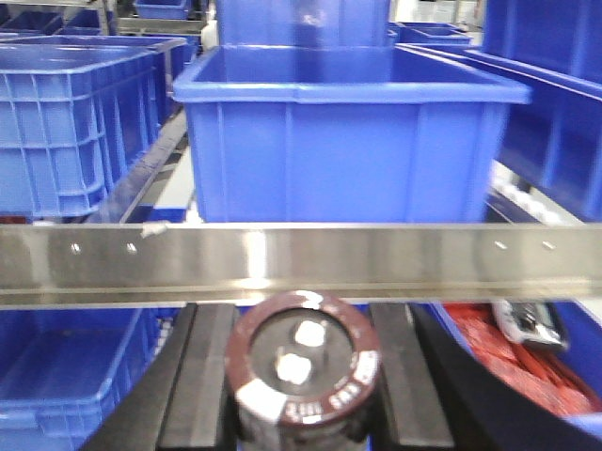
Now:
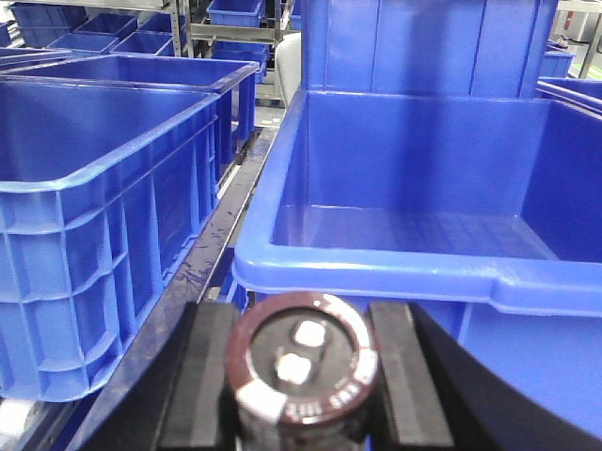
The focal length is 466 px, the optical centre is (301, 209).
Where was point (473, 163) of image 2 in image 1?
hidden
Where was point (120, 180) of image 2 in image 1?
[98, 83]
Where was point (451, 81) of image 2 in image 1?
[325, 35]
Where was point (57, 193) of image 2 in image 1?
[68, 75]
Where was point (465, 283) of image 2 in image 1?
[285, 92]
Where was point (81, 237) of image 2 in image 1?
[78, 113]
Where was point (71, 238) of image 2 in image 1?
[75, 107]
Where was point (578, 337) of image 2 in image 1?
[346, 123]
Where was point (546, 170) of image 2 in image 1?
hidden
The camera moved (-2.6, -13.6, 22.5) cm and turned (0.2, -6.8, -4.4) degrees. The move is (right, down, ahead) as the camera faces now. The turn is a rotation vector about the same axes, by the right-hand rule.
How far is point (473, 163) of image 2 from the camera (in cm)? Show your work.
Match in image 1: hidden, so can't triangulate
Estimated depth ≈ 62.6 cm
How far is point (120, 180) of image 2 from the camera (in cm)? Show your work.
Match in image 1: (98, 83)
Lens distortion: small
Corrected for the turn = (98, 83) rotated by (-0.2, 6.8, 4.4) degrees = (171, 77)
Shift in y = 77 − 180 = -103 px
Pixels from centre = 77 − 209 = -132 px
Depth = (focal length × move down − pixels from centre × move ahead) ÷ shift = (466 × (-13.6) − (-132) × 22.5) ÷ (-103) = (-6337.6 − (-2970)) ÷ (-103) = -3367.6 ÷ (-103) = 32.7 cm
